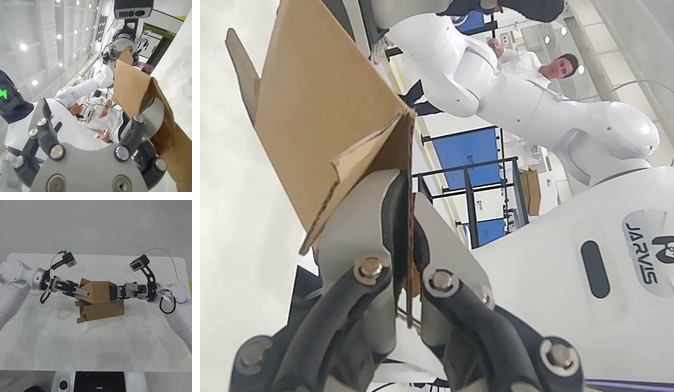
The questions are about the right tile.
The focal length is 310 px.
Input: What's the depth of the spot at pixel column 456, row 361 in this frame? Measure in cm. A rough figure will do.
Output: 8 cm
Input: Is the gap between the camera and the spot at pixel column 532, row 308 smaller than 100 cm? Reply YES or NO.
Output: YES
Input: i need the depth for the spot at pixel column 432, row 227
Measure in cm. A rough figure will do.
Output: 11 cm
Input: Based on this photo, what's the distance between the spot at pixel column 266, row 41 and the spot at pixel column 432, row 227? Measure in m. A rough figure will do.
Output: 0.48 m
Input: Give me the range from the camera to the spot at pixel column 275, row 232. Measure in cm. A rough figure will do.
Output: 41 cm
